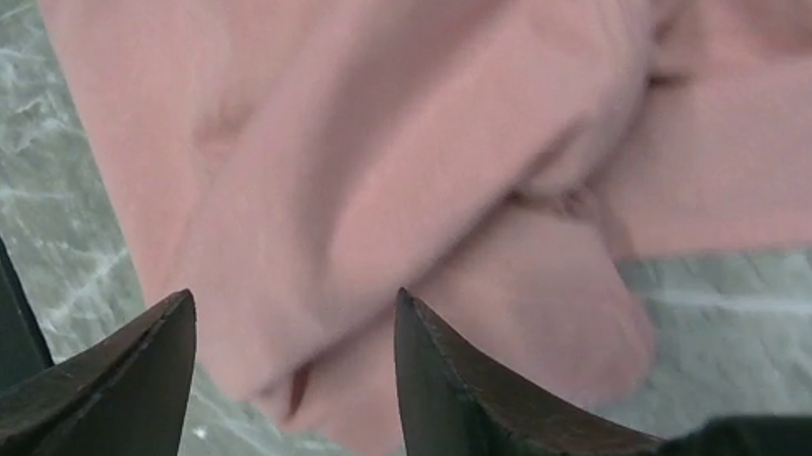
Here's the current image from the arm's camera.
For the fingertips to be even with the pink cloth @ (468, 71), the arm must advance 5.3cm.
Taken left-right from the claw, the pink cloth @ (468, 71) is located 4.4cm right.
